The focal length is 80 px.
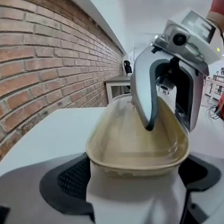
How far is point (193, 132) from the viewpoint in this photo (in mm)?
121

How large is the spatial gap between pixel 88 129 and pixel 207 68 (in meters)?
0.292

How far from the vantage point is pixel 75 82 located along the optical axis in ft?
2.082

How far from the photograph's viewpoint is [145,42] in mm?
2437

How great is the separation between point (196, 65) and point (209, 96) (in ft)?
12.492

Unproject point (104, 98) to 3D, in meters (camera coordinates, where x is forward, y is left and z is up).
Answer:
(1.171, 0.109, 0.182)

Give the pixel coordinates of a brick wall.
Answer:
(8,65)

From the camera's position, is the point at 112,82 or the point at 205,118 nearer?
the point at 205,118

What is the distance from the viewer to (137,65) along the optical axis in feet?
0.353

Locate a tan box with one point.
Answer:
(133, 139)

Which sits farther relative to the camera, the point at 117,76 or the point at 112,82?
the point at 117,76

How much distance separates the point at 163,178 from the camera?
0.078 meters

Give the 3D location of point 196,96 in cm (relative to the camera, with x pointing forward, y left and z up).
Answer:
(8.3, -12.4, 2.5)

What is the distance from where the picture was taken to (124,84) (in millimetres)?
1071

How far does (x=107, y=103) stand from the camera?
129.7 cm

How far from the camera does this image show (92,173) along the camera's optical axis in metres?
0.114

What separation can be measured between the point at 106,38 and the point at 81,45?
74.2 cm

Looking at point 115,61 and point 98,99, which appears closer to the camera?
point 98,99

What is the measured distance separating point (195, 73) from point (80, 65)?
78.1 cm
